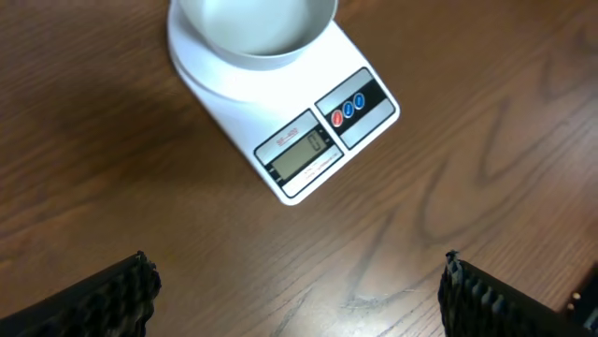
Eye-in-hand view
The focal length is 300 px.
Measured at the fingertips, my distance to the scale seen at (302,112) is 202 mm.
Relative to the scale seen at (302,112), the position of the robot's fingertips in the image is lower.
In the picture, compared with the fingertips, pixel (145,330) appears lower.
